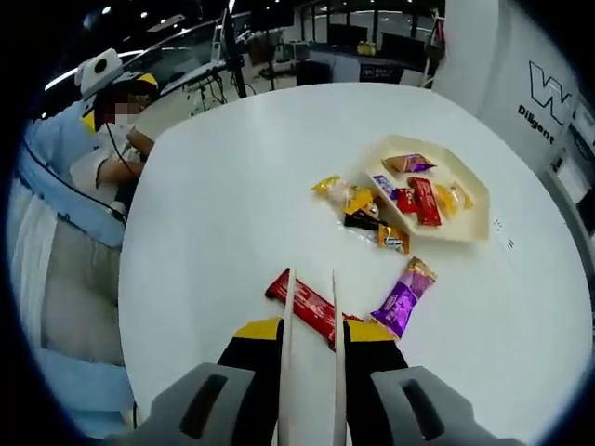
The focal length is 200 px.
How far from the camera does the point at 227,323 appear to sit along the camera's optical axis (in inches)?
6.60

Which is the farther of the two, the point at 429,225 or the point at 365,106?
the point at 365,106

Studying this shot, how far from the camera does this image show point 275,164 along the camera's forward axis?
288mm

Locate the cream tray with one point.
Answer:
[483,226]

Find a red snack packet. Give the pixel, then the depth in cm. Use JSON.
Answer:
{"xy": [316, 314], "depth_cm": 16.0}

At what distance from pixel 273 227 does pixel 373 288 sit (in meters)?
0.129

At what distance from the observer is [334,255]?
0.672 ft

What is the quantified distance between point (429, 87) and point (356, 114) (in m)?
2.456

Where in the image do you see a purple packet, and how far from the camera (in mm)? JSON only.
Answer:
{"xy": [402, 297], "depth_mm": 160}

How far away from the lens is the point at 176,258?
8.13 inches

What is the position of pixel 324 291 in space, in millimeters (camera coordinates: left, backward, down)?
(-15, -185, 57)

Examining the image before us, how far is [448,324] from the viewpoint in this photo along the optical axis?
0.154 meters

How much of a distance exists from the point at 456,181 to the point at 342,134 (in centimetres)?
22.5

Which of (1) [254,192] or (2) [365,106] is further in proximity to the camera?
(2) [365,106]

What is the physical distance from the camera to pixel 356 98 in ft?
1.503

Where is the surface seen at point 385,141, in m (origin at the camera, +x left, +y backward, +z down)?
(-0.121, -0.273, -0.146)

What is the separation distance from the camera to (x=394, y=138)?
277 millimetres

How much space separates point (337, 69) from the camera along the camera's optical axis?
1706 millimetres

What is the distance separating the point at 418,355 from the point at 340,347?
0.421 feet
